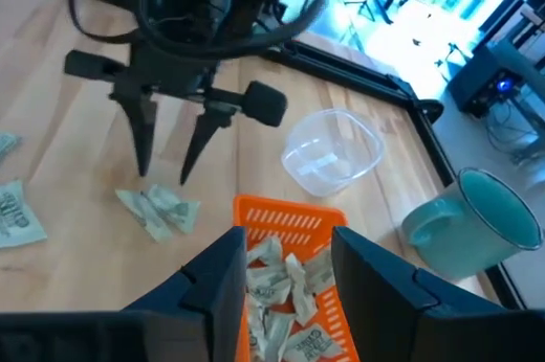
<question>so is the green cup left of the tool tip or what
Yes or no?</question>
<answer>No</answer>
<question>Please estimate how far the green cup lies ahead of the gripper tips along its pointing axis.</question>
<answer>Approximately 0.222 m</answer>
